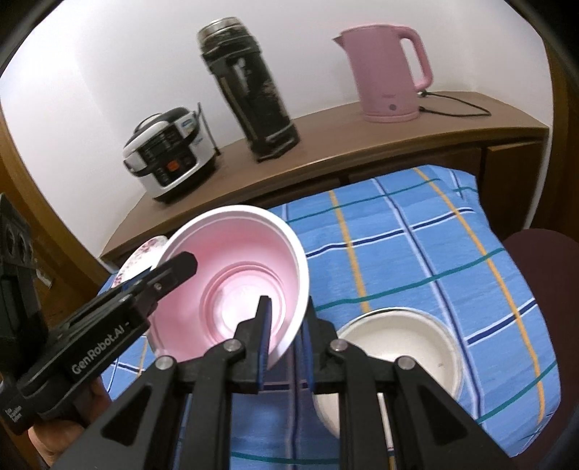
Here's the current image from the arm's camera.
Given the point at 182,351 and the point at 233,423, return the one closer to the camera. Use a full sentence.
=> For the point at 182,351 versus the point at 233,423, closer to the camera is the point at 182,351.
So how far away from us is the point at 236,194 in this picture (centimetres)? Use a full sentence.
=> Along the camera's viewing axis, the point at 236,194 is 39.5 centimetres out.
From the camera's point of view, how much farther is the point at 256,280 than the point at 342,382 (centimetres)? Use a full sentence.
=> The range offset of the point at 256,280 beyond the point at 342,382 is 10.9 centimetres.
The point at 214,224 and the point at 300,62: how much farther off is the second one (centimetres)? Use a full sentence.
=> The point at 300,62 is more remote from the camera than the point at 214,224 by 34.5 centimetres.
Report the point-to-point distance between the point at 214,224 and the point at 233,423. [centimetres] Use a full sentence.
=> In the real scene, the point at 214,224 and the point at 233,423 are separated by 18.7 centimetres, point to point.
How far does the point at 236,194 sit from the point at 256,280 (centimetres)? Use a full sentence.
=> The distance separating the point at 256,280 and the point at 236,194 is roughly 26.1 centimetres.
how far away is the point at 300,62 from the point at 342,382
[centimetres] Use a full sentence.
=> The straight-line distance between the point at 342,382 and the point at 300,62 is 75.5 centimetres.
